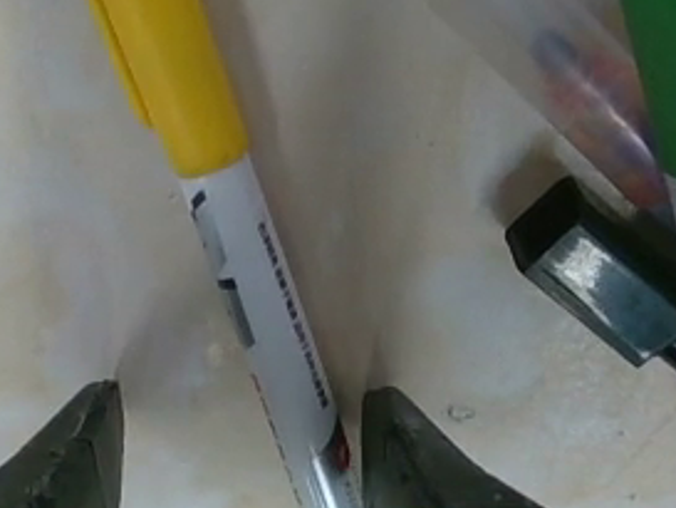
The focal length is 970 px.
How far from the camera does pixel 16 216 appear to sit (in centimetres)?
13.7

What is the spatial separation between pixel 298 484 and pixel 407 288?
3.5 centimetres

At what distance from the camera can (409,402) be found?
0.14 meters

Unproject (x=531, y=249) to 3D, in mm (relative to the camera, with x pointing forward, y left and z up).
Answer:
(129, -25, 1)

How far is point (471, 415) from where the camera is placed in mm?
151

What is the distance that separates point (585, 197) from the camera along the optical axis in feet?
0.42

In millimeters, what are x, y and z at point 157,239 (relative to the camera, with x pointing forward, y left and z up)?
(139, 26, 2)

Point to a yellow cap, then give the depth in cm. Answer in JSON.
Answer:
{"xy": [149, 6], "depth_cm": 11.3}

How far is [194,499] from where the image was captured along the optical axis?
0.16m

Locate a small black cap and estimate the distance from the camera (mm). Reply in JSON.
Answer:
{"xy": [600, 271], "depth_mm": 126}

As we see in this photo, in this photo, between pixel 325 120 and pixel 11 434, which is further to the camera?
pixel 11 434

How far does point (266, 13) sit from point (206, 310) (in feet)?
0.15

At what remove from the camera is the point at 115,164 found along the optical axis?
134 millimetres

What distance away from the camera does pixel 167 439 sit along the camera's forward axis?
15.4 cm

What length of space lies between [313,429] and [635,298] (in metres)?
0.05

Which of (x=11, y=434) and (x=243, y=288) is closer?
(x=243, y=288)

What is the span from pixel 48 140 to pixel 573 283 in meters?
0.07

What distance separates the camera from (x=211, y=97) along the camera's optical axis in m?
0.12
